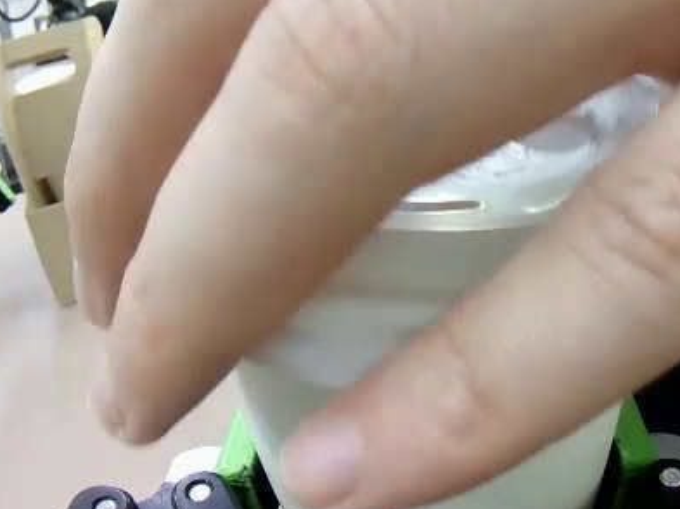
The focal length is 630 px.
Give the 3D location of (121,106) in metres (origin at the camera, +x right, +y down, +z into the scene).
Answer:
(-0.029, -0.019, 0.079)

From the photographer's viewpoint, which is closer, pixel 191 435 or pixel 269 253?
pixel 269 253

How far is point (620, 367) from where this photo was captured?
0.192 ft

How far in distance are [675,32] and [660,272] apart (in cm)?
2.6

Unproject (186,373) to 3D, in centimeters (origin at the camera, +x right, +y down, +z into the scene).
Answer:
(-1.9, 1.5, 7.6)

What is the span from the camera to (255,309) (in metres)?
0.07

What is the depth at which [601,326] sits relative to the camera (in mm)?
57

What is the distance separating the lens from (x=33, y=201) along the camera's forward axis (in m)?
0.54

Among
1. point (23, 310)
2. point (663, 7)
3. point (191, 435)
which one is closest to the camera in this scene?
point (663, 7)

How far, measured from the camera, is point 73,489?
335 mm

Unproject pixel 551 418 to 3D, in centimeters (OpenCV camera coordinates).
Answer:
(2.2, 1.7, 6.2)

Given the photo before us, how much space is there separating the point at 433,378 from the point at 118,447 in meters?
0.35

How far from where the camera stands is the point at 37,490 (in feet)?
1.10

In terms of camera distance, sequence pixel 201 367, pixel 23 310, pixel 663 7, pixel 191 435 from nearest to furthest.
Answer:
pixel 663 7, pixel 201 367, pixel 191 435, pixel 23 310

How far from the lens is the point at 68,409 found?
1.320 feet

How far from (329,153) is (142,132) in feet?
0.11

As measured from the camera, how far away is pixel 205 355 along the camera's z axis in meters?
0.07

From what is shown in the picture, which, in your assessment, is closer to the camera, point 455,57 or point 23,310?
point 455,57

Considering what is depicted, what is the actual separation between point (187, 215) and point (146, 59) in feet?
0.08

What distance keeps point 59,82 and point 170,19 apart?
1.721 feet

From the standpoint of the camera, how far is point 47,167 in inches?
22.03

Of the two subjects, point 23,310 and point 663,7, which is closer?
point 663,7
